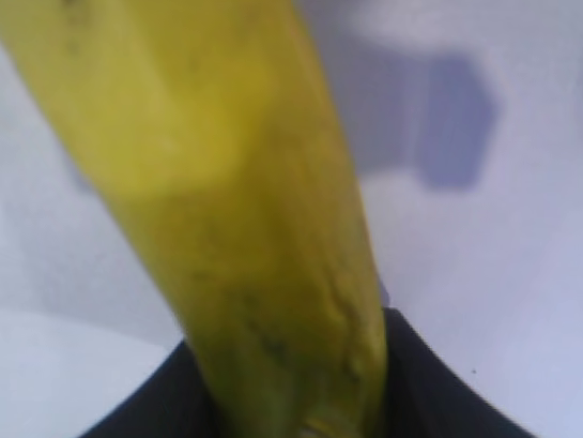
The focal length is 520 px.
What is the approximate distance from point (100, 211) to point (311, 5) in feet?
0.18

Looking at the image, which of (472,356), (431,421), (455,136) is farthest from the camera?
(472,356)

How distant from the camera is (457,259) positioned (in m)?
0.11

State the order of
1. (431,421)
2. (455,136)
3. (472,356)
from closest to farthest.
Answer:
(431,421), (455,136), (472,356)

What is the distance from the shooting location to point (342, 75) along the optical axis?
0.09 metres

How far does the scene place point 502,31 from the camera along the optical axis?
87 millimetres

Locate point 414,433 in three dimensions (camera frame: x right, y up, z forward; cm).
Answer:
(1.7, -2.9, 7.4)

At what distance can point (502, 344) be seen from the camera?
0.423ft

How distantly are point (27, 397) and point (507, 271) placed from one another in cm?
11.5

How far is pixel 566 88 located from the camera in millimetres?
93

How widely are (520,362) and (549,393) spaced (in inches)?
0.64

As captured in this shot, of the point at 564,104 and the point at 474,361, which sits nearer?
the point at 564,104

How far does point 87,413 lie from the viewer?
0.13 m

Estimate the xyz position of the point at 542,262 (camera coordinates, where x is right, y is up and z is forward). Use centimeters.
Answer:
(5.5, -1.0, 11.6)

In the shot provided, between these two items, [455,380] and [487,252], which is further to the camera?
[487,252]

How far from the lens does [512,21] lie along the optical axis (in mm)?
86

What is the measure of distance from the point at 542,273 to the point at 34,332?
11.2 cm

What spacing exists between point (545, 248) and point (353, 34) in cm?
6.3

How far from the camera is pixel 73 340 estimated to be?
0.12 meters

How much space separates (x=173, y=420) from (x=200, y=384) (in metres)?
0.01

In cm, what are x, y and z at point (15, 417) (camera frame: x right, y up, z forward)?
(-6.7, -4.8, 13.1)

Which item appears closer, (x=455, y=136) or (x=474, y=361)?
(x=455, y=136)

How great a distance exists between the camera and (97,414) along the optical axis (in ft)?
0.43
